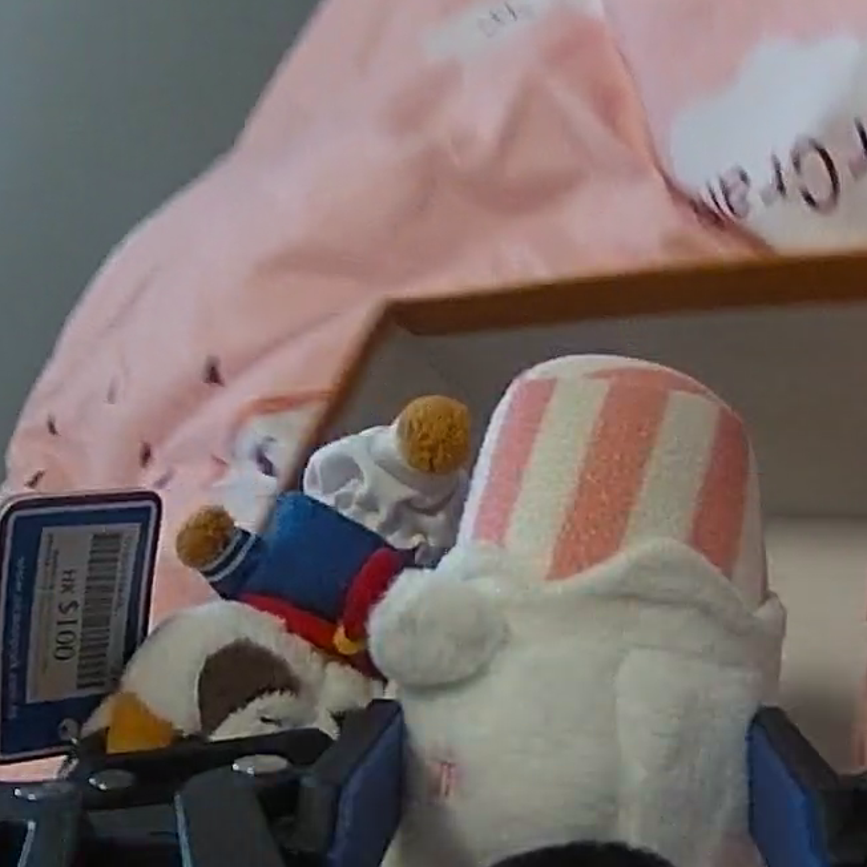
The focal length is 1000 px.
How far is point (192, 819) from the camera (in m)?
0.085
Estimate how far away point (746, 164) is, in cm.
34.4
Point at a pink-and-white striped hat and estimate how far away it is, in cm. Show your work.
Pixel: (615, 472)
Edge pixels: (478, 453), (756, 491)
Apparent span = sqrt((756 - 478)^2 + (491 - 453)^2) = 281 px
True span ≈ 4.4 cm
Distance = focal length * true span / apparent span = 1000 * 4.4 / 281 = 15.7 cm
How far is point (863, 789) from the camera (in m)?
0.099
